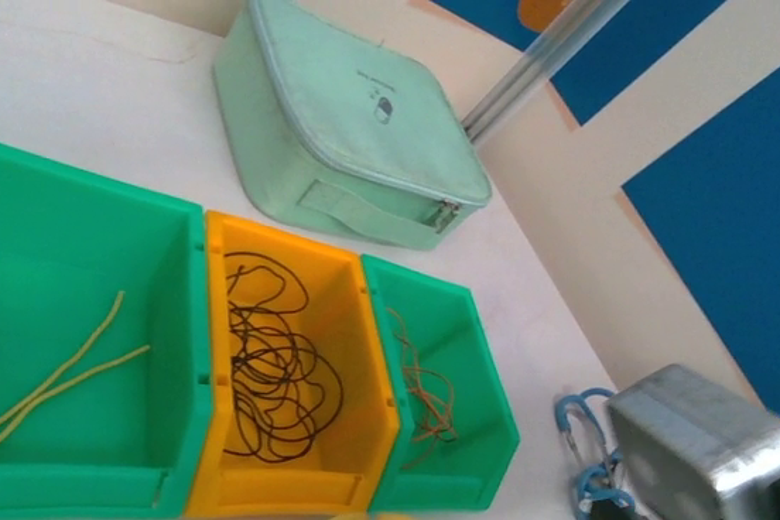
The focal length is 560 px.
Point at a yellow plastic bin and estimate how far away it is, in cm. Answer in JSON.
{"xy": [252, 474], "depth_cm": 30.8}
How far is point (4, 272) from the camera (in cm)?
32.7
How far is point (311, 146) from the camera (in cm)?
44.1
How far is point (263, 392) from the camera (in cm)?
39.3
